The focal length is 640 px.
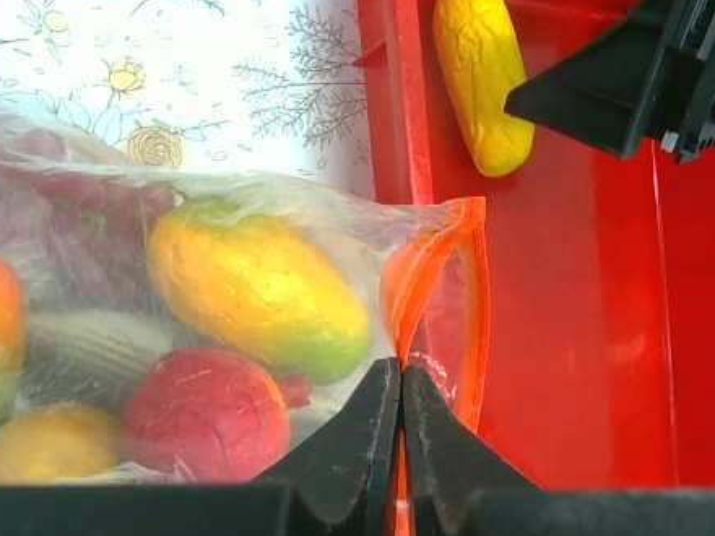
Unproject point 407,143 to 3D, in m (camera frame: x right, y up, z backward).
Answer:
(0.025, 0.062, -0.321)

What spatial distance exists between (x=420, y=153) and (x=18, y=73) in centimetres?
19.5

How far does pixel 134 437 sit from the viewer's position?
24.4cm

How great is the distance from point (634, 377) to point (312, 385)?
311 millimetres

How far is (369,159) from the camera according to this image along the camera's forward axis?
0.395m

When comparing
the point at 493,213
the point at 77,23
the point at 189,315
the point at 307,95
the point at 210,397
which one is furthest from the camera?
the point at 493,213

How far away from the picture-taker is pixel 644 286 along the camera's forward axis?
0.491m

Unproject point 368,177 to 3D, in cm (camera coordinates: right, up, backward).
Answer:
(0.7, 5.5, -39.5)

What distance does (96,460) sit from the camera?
9.45 inches

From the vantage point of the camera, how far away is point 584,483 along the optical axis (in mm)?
459

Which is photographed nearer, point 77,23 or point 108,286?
point 108,286

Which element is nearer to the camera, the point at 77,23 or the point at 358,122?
the point at 77,23

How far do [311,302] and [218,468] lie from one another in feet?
0.250

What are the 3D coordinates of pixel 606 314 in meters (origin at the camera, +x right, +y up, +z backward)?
(0.191, -0.035, -0.473)

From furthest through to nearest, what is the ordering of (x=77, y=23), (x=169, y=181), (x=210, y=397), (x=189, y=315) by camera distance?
(x=77, y=23) > (x=169, y=181) > (x=189, y=315) > (x=210, y=397)

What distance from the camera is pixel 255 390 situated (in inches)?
10.06

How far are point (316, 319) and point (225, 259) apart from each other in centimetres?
4.5

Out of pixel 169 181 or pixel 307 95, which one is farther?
pixel 307 95

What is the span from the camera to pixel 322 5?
387 millimetres

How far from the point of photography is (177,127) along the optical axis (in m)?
0.349

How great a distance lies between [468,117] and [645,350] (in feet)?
0.808

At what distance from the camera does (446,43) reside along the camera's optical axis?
38.9 cm

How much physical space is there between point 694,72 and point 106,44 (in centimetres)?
29.0
